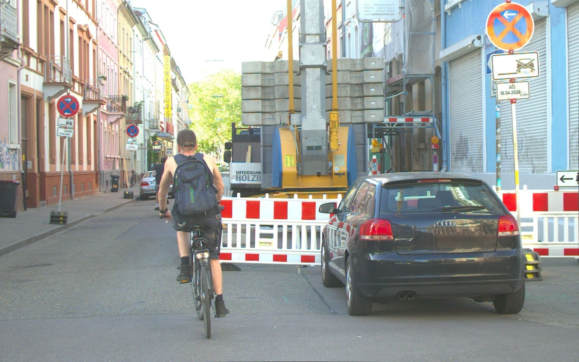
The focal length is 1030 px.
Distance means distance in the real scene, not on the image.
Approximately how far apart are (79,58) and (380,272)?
36.8 meters

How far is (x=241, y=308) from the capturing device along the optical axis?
11.1 meters

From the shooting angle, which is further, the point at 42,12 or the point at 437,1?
the point at 42,12

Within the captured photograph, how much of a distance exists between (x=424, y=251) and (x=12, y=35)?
18628mm

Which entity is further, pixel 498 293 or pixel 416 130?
pixel 416 130

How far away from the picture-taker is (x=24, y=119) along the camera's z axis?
106ft

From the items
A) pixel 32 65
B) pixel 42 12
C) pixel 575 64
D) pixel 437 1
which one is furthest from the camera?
pixel 42 12

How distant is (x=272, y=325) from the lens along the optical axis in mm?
9680

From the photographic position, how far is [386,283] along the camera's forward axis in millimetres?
9805

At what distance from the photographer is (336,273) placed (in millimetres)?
12642

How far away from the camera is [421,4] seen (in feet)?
82.2

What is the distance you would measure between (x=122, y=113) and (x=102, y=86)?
703cm

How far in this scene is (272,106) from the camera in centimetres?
2328

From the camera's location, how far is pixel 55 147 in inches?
1479

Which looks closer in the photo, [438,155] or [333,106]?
[333,106]

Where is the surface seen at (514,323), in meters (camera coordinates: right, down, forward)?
(2.23, 1.43, 10.16)

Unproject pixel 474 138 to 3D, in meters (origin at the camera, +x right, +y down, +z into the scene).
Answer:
(4.21, -0.88, 23.25)

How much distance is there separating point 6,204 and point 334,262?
59.5 feet

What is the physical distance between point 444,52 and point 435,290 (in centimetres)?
1749

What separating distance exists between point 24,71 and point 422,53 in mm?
12381

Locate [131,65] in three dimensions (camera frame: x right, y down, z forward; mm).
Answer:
(-9847, -7021, 65250)

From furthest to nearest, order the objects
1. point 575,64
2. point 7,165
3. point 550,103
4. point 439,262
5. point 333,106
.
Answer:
point 7,165
point 333,106
point 550,103
point 575,64
point 439,262

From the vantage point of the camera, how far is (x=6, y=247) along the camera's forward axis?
19329 millimetres
